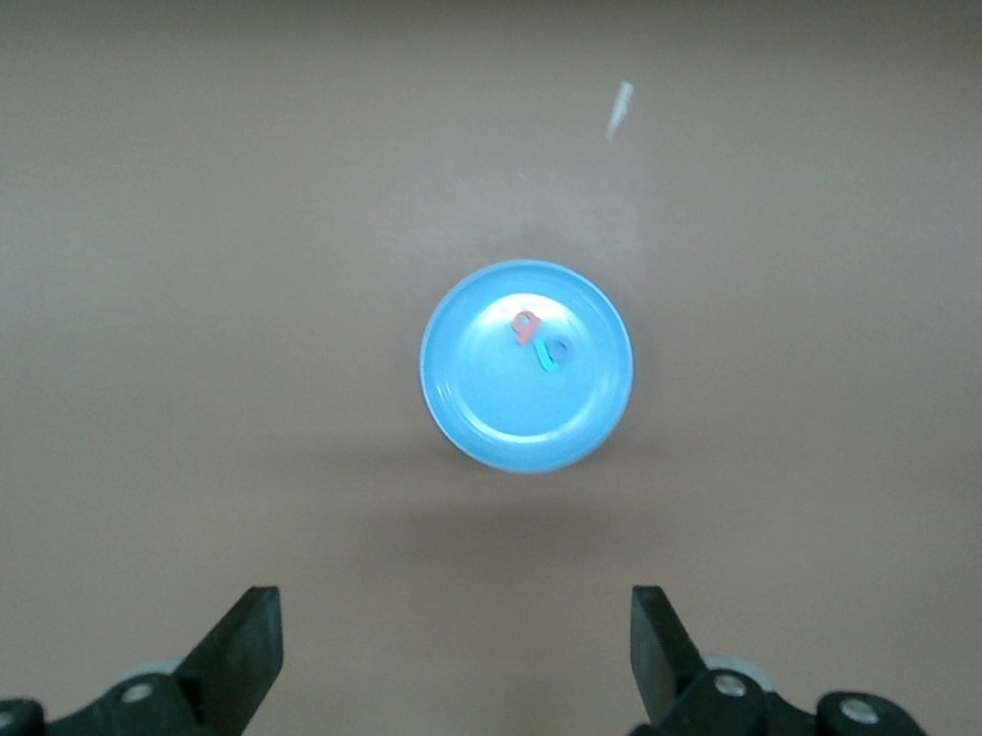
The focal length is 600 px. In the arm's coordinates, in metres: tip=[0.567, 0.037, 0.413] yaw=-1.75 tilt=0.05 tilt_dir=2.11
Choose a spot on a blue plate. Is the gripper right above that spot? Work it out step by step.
Blue plate: at (491, 414)
Spot straight below the gripper: (501, 388)
Error right in the picture: about -0.009 m
Error up in the picture: about -0.026 m
Picture right, in the arm's axes = (cos(yaw), sin(yaw)) = (cos(-1.75), sin(-1.75)) = (-0.178, -0.984)
Picture up, in the arm's axes = (-sin(yaw), cos(yaw)) = (0.984, -0.178)
Move = error right * picture right + error up * picture up = -0.009 * (-0.178, -0.984) + (-0.026) * (0.984, -0.178) = (-0.024, 0.013) m
Target = tip + move = (0.567, 0.037) + (-0.024, 0.013) = (0.543, 0.050) m
Distance to move = sqrt((-0.024)^2 + 0.013^2) = 0.027 m
Lined up (within 0.02 m)? 0.027 >= 0.02, so no
